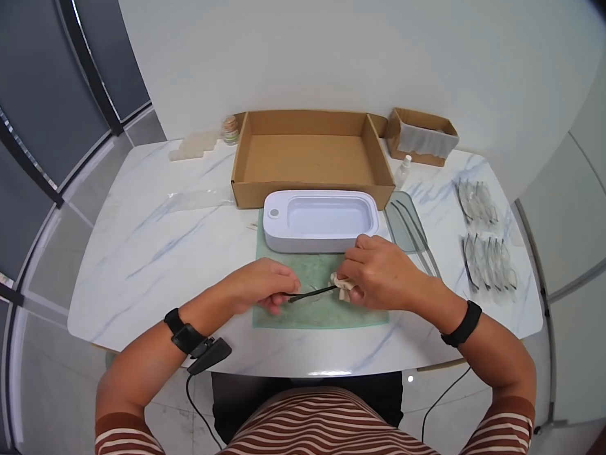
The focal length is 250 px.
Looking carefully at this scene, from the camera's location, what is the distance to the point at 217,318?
0.311 metres

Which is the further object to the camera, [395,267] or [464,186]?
[464,186]

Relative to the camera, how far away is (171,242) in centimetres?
48.2

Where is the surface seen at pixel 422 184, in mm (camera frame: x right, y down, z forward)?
(313, -112, 597)

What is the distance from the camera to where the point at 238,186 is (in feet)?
1.524

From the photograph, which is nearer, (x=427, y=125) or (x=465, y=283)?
(x=465, y=283)

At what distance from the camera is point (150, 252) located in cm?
46.4

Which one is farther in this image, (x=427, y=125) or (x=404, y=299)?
(x=427, y=125)

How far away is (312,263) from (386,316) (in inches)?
6.85

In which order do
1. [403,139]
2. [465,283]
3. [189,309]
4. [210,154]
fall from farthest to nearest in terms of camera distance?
1. [210,154]
2. [403,139]
3. [465,283]
4. [189,309]

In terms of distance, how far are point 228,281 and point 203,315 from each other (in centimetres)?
5.7

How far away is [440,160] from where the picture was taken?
2.004 feet

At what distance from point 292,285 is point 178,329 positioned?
0.171 metres

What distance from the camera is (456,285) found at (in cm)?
46.4

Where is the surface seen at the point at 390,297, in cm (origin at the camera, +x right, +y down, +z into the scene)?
(11.7, 9.2, 31.1)

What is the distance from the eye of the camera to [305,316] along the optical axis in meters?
0.419

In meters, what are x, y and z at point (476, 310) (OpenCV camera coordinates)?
(0.239, 0.109, 0.269)

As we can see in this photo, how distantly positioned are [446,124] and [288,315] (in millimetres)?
642

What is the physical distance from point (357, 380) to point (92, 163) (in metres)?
2.824

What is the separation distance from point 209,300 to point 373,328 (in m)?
0.283

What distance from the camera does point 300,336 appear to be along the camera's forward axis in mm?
395

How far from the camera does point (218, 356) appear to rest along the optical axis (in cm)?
31.0

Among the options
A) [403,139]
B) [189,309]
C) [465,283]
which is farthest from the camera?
[403,139]
